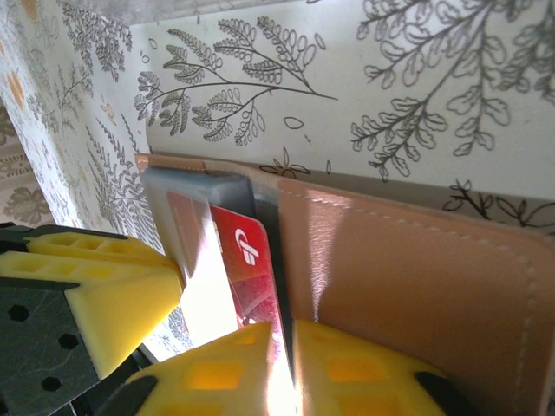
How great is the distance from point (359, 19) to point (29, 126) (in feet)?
1.47

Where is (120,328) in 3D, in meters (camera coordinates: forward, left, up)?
(0.120, 0.057, -0.043)

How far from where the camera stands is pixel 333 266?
0.08m

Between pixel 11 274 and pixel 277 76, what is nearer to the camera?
pixel 277 76

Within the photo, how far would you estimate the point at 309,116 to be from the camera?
0.08m

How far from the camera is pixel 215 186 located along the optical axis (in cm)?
9.7

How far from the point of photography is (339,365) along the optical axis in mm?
71

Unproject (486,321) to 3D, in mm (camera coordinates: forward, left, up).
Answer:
(58, -36, -20)

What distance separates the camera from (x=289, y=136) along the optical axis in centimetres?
8.7

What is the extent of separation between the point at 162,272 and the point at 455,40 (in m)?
0.12

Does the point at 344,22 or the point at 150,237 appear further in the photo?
the point at 150,237

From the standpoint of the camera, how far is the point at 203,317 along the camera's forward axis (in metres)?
0.14

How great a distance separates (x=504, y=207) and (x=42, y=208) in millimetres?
712

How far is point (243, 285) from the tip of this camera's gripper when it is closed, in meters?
0.02

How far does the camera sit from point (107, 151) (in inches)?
8.05

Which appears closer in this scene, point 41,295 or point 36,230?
point 41,295

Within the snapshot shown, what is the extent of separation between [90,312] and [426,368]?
0.338 ft

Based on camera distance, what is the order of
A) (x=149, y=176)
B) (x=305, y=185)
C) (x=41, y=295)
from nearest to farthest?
(x=305, y=185) < (x=41, y=295) < (x=149, y=176)

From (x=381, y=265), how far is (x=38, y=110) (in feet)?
1.19

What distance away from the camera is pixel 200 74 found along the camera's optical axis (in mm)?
106

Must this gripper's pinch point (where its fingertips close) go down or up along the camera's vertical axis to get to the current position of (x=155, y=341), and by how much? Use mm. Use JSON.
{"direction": "down", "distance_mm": 88}

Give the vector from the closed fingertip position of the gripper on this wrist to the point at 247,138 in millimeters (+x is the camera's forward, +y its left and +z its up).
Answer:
(7, 11, 56)

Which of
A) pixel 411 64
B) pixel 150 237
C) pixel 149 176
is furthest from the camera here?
pixel 150 237

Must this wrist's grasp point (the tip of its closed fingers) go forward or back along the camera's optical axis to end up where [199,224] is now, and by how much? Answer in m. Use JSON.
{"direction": "forward", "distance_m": 0.018}

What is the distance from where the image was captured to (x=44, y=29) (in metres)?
0.21

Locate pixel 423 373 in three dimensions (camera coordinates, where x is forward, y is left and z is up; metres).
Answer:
(0.062, -0.027, -0.031)

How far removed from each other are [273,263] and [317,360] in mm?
35
